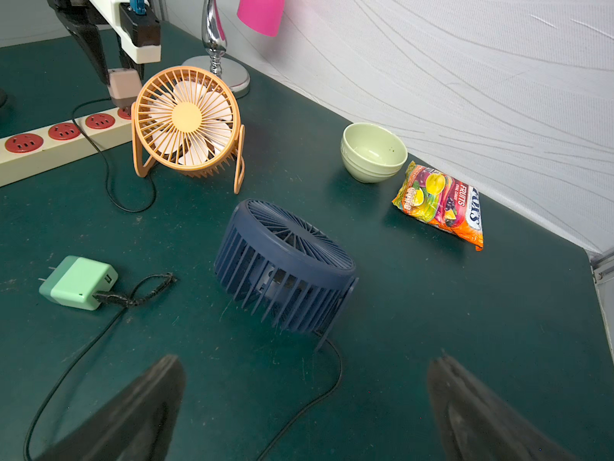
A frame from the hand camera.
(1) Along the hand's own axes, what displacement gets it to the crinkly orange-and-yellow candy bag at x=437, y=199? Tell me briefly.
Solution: Go 22.1 centimetres right, 6.7 centimetres down and 34.4 centimetres forward.
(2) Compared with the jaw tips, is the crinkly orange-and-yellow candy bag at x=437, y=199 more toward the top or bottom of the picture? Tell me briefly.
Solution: The crinkly orange-and-yellow candy bag at x=437, y=199 is nearer the top of the picture than the jaw tips.
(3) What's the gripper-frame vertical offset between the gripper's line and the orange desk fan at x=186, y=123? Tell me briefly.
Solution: I'd say 4.7 centimetres up.
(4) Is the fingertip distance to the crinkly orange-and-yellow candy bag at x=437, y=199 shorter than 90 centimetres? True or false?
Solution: true
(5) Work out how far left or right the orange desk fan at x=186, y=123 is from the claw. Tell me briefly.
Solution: Estimate: 16.1 centimetres left.
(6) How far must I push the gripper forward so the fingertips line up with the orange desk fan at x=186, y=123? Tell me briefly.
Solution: Close to 30.9 centimetres.
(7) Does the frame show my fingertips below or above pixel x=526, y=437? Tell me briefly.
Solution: In the frame, the fingertips are above pixel x=526, y=437.
